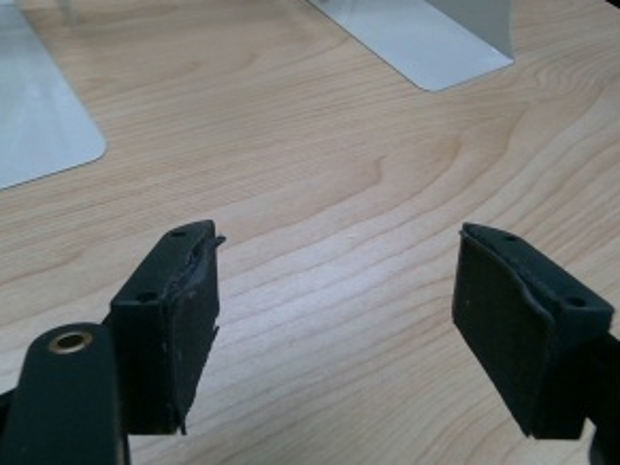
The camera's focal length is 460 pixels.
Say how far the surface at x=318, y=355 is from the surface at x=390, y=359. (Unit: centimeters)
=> Roughly 2.5 centimetres
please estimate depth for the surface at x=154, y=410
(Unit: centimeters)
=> Roughly 7.0 centimetres
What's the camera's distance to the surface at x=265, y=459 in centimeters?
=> Roughly 12.8 centimetres
